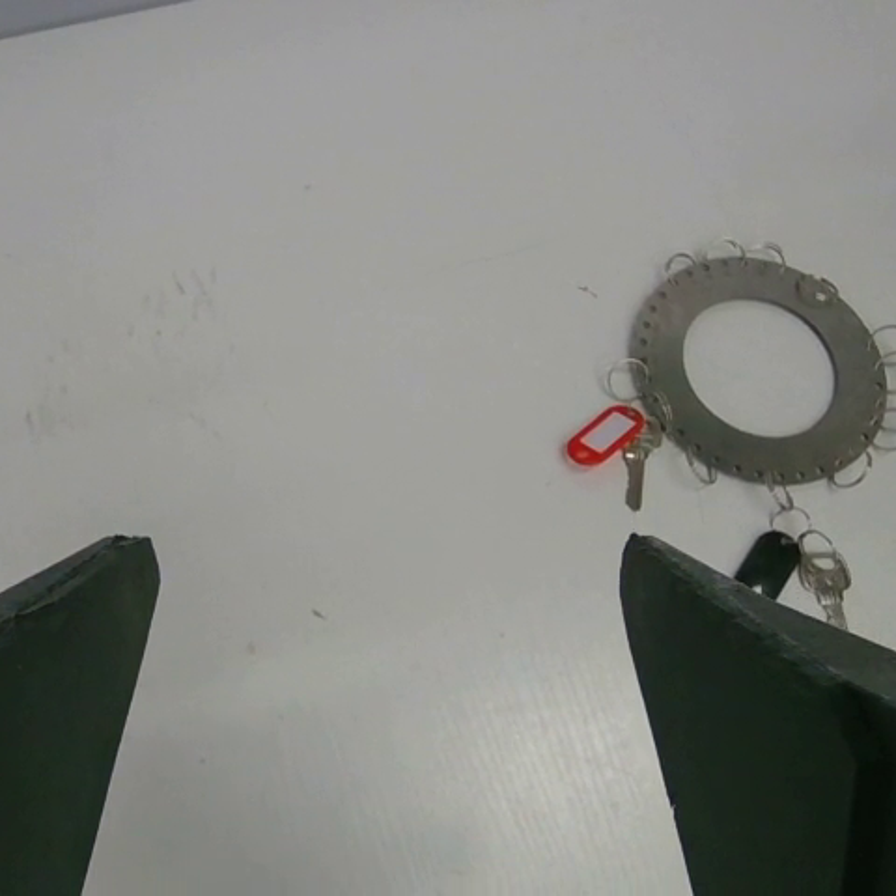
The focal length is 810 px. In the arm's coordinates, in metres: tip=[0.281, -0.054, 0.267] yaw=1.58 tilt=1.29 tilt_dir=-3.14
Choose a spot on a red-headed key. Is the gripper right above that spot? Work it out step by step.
Red-headed key: at (615, 428)
Spot straight below the gripper: (380, 706)
Offset right in the image ≈ 0.121 m
Offset up in the image ≈ 0.138 m
Image right, in the arm's axes = (cos(yaw), sin(yaw)) = (cos(1.58), sin(1.58)) = (-0.009, 1.000)
Image up, in the arm's axes = (-sin(yaw), cos(yaw)) = (-1.000, -0.009)
Move = offset right × image right + offset up × image up = 0.121 × (-0.009, 1.000) + 0.138 × (-1.000, -0.009) = (-0.139, 0.120) m
Goal = tip + move = (0.281, -0.054) + (-0.139, 0.120) = (0.142, 0.066) m
Distance to move = √((-0.139)² + 0.120²) = 0.184 m
Lined up (within 0.02 m)? 0.184 ≥ 0.02, so no
